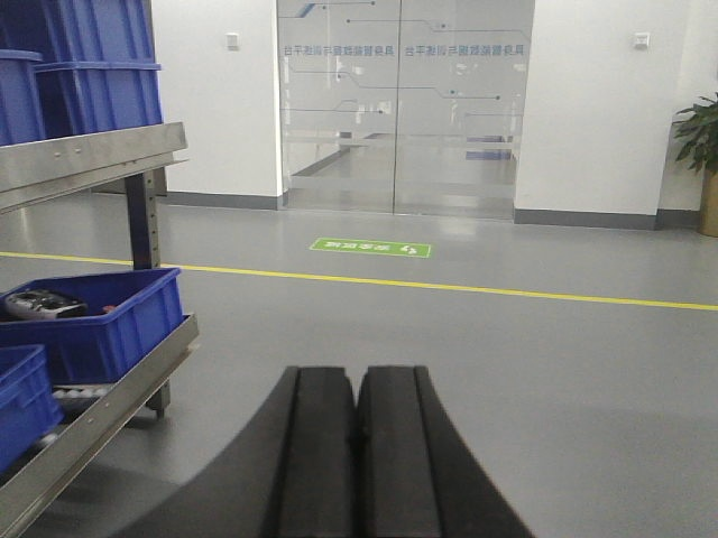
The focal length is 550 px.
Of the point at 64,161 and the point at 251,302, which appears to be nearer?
the point at 64,161

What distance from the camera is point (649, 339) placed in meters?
2.201

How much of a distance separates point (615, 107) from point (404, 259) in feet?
5.862

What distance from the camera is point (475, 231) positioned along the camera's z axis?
3673 millimetres

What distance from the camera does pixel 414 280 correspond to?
2.798 metres

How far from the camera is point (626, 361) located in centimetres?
203.6

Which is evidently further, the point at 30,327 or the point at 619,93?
the point at 619,93

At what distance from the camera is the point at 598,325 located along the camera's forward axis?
2326 mm

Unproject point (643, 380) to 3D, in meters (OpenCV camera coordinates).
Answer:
(1.016, 0.463, 1.905)

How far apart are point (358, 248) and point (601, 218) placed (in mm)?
1751

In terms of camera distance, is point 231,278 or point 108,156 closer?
point 108,156

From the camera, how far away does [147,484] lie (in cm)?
141.7

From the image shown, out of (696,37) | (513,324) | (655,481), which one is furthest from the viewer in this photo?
(696,37)

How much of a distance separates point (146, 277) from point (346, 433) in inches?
60.04

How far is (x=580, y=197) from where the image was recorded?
149.45 inches

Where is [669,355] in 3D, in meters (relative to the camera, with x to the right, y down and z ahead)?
(1.204, 0.413, 2.077)

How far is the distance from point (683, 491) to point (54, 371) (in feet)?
5.079

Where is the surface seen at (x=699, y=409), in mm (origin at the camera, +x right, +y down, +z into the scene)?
(1106, 515, 1742)

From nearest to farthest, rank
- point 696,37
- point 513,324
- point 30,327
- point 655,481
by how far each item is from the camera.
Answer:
1. point 30,327
2. point 655,481
3. point 513,324
4. point 696,37

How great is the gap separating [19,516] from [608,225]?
3750 mm

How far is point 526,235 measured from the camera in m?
3.561

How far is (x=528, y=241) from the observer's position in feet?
11.322

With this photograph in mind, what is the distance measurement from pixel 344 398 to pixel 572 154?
3.984m
